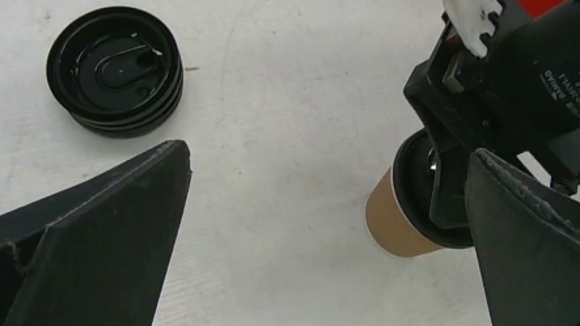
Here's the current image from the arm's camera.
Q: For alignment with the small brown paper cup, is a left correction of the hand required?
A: No.
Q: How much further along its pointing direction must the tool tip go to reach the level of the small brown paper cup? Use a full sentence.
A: Depth-wise, along the approach, the small brown paper cup lies in front of the fingers by 3.3 inches.
